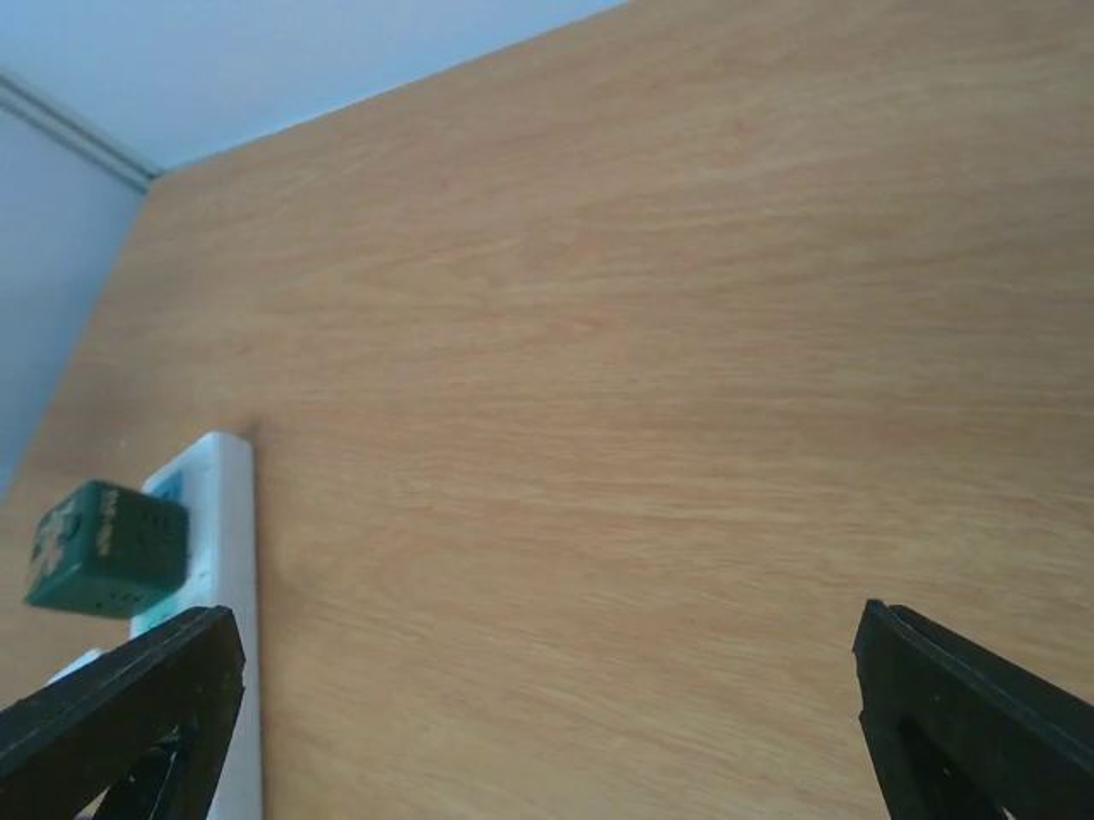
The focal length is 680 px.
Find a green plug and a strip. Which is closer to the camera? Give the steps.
Green plug: at (106, 547), depth: about 34.6 cm
Strip: at (223, 513), depth: about 39.3 cm
Depths: 34.6 < 39.3
Closer to the camera: green plug
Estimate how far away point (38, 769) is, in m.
0.059
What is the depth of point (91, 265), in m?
0.759
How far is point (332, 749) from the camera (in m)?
0.317
